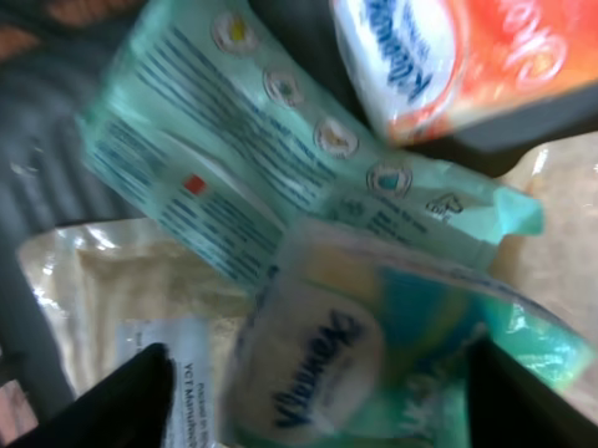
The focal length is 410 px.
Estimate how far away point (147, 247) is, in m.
0.149
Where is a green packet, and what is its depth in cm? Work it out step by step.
Position in the image: (228, 147)
Edge pixels: (233, 278), (347, 113)
Span in pixels = √((347 - 233)² + (278 - 113)²) = 201 px
Physical span ≈ 5.8 cm
Depth = focal length × physical span / span in pixels = 410 × 5.8 / 201 = 11.8 cm
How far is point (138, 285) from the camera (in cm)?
14.7
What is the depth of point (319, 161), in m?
0.113
